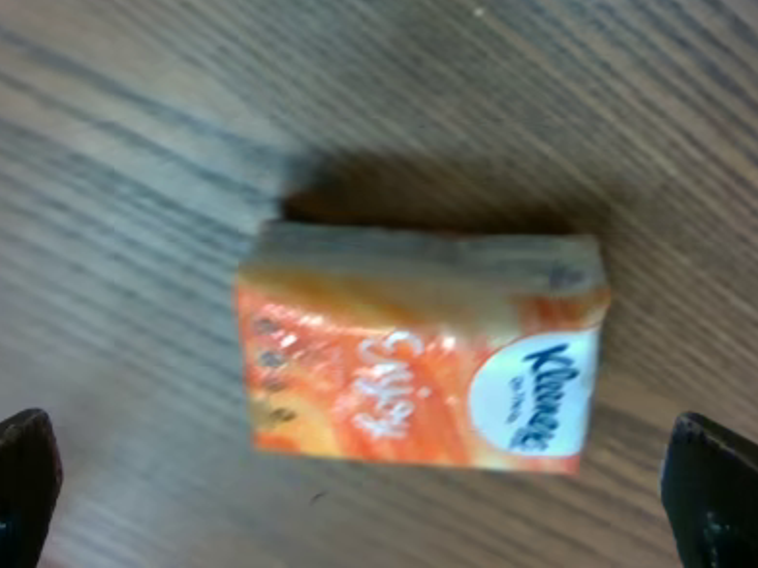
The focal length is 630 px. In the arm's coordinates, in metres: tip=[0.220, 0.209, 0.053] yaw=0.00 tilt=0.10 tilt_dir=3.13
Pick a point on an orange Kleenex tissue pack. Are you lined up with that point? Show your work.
Orange Kleenex tissue pack: at (423, 353)
Where the gripper would land: (372, 336)
Gap right in the image: about 0.010 m
Gap up in the image: about -0.003 m
Image right, in the arm's axes = (cos(yaw), sin(yaw)) = (cos(0.00), sin(0.00)) = (1.000, 0.000)
Image up, in the arm's axes = (-sin(yaw), cos(yaw)) = (0.000, 1.000)
Move = gap right * image right + gap up * image up = 0.010 * (1.000, 0.000) + (-0.003) * (0.000, 1.000) = (0.010, -0.003) m
Target = tip + move = (0.220, 0.209) + (0.010, -0.003) = (0.230, 0.206) m
Length of the move = sqrt(0.010^2 + (-0.003)^2) = 0.010 m
Lined up (within 0.02 m)? 0.010 < 0.02, so yes
